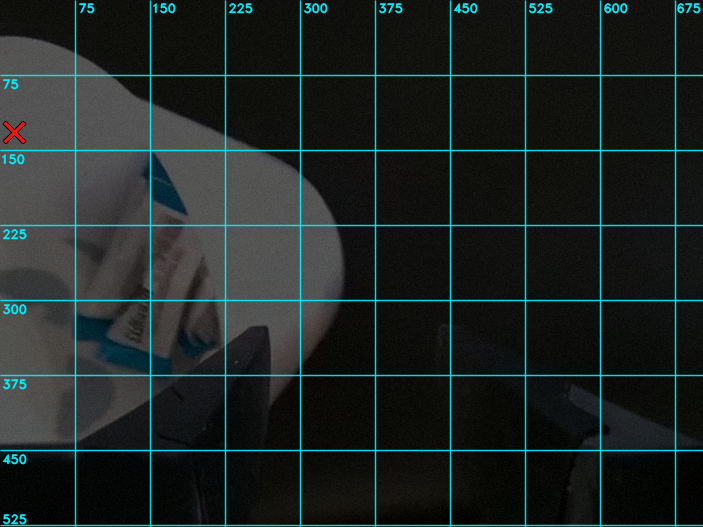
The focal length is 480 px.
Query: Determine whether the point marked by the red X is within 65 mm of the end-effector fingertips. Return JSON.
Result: {"value": false}
